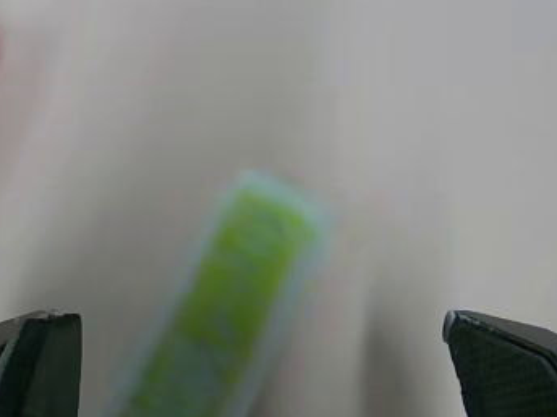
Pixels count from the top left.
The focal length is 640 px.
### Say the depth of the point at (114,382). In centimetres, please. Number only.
11.0

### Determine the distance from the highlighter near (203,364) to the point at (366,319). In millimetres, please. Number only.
35

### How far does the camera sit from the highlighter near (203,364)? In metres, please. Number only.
0.116

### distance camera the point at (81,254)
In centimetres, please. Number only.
12.6

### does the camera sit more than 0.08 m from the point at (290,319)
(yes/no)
yes

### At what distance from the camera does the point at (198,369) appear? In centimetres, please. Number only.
11.5

